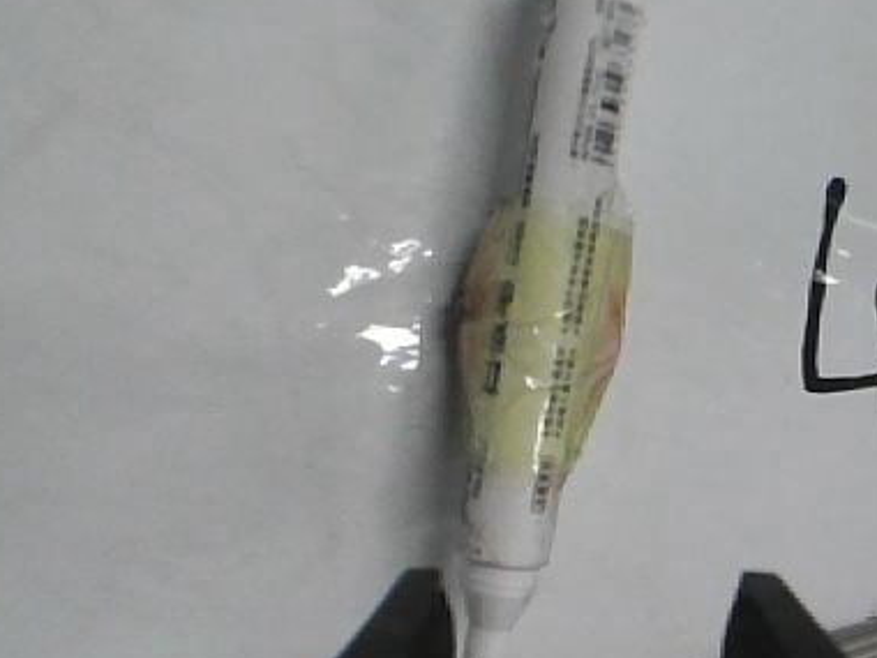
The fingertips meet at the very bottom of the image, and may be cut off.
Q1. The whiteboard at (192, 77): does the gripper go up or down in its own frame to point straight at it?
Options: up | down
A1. up

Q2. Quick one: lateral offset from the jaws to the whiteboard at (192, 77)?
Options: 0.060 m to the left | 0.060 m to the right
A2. 0.060 m to the left

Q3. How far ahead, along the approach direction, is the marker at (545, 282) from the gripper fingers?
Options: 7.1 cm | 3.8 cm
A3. 7.1 cm

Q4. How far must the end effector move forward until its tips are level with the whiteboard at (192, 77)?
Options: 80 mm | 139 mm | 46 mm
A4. 80 mm

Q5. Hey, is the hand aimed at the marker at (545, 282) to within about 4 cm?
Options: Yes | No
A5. Yes

